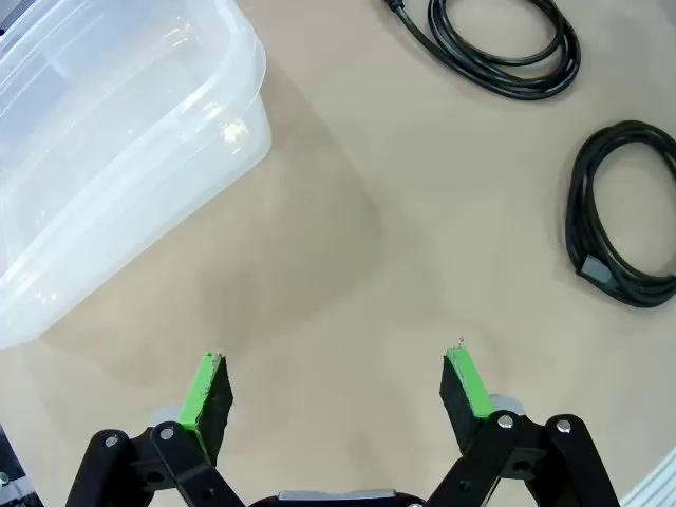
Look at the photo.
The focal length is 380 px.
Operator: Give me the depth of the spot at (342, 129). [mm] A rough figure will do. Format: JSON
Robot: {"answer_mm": 256}
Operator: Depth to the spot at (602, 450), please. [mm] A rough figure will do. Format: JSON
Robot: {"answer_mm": 210}
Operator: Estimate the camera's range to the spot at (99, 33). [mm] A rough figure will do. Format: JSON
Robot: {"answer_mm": 235}
